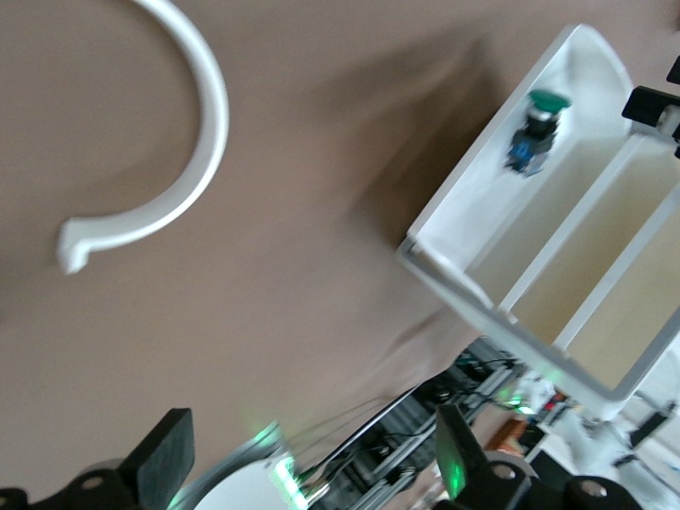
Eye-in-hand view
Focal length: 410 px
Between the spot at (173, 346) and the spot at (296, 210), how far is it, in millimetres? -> 175 mm
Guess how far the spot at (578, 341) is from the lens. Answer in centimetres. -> 40.6 cm
